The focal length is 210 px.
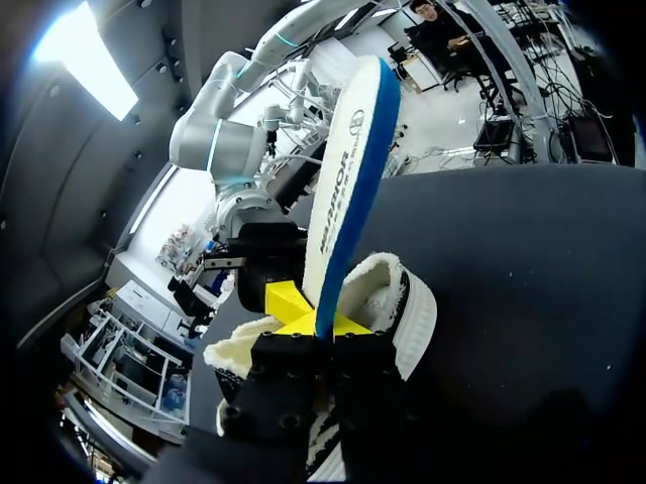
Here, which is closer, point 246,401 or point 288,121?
point 246,401

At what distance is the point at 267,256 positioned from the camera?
0.641 ft

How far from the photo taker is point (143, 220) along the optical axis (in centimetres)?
328.8

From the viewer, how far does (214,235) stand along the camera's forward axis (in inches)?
153.69

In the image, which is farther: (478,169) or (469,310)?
(478,169)

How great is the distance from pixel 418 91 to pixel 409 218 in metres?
4.292

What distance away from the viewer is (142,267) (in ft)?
10.774

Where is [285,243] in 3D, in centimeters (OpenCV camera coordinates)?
(-3.8, 0.6, 20.3)

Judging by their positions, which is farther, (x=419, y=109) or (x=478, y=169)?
(x=419, y=109)

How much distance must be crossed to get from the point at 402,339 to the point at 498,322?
6.8 centimetres

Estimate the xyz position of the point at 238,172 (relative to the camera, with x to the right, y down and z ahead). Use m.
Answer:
(-0.137, -0.103, 0.308)

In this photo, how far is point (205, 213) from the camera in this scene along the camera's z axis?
3813 millimetres

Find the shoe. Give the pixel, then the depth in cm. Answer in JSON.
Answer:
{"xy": [402, 303], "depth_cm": 12.4}

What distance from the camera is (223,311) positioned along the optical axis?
555 millimetres

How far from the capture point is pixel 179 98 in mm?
2672

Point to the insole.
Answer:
[348, 171]

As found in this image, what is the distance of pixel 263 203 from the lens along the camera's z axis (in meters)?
0.275

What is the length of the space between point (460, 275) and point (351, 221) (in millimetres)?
126

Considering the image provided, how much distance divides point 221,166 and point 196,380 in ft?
1.775
